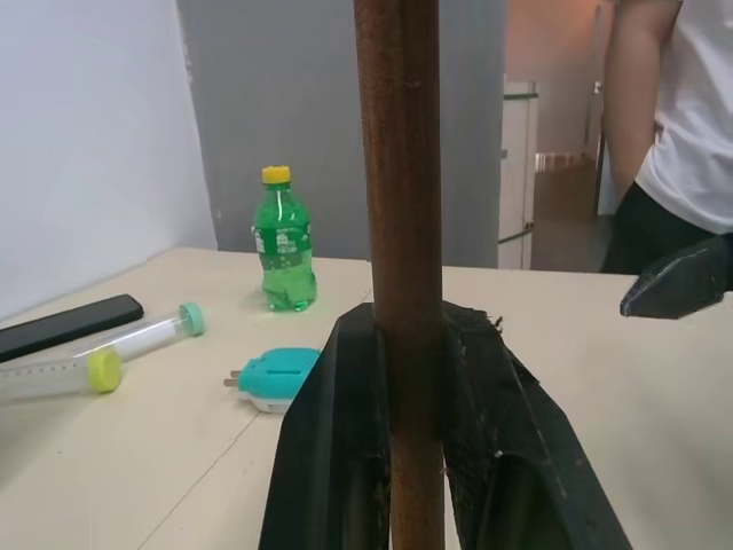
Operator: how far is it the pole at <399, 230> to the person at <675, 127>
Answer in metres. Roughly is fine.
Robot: About 0.80 metres
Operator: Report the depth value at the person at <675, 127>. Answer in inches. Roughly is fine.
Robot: About 27 inches
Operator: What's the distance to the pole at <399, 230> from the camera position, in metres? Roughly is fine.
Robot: About 0.07 metres
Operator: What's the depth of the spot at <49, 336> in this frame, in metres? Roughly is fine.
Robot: About 0.50 metres
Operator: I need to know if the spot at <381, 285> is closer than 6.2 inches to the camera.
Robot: Yes
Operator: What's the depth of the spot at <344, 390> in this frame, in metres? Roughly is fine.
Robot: About 0.07 metres
